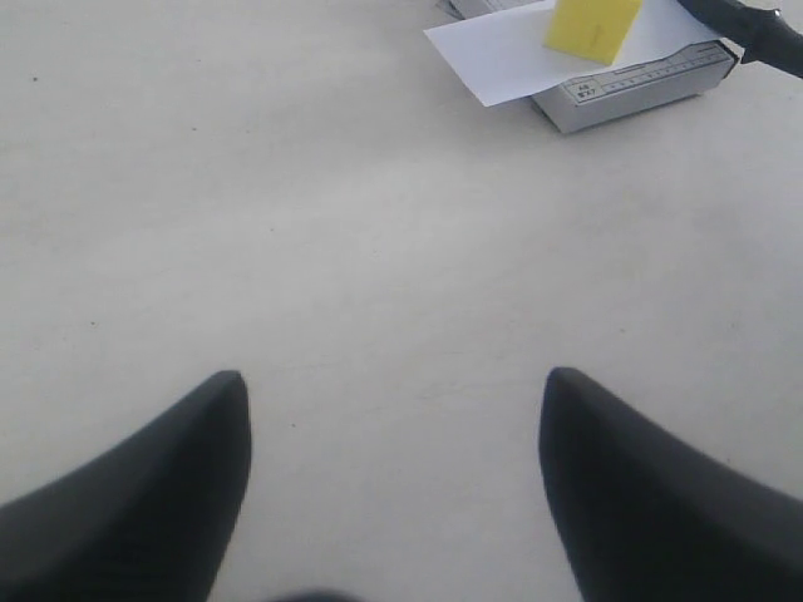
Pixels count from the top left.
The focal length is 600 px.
Operator: Please state the horizontal and vertical adjustment that aligns the gripper's axis with the paper @ (497, 53). (in cm) A rough figure will do.
Robot: Pointing the fingers straight at the paper @ (497, 53) calls for a shift of 9 cm right and 7 cm up.
Operator: Suppose you drive the end effector forward by 80 cm. Would you still come up short of the paper @ (497, 53)? (Y/N)
Robot: N
